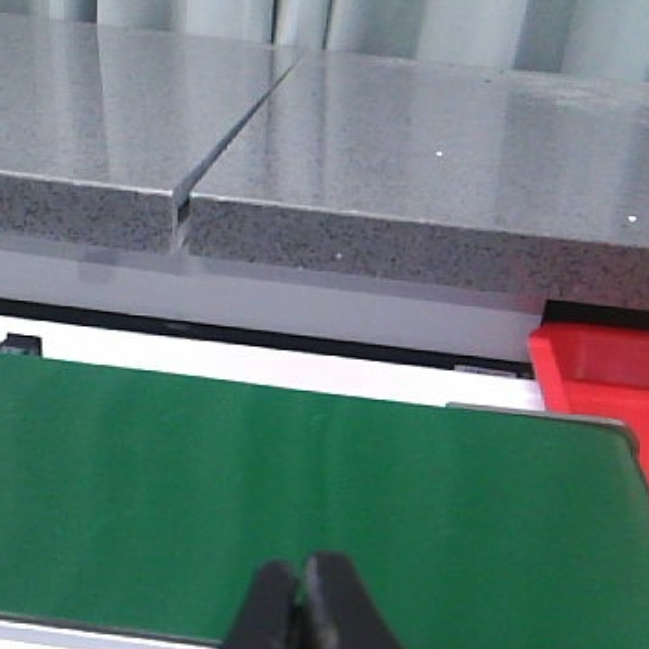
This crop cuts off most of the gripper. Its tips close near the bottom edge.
**Looking down from my wrist, is the green conveyor belt at (32, 486) off to my left?
[A] No
[B] Yes**
B

**If I'm looking through this camera, how far away is the green conveyor belt at (32, 486)?
[A] 31cm
[B] 15cm
[C] 64cm**
A

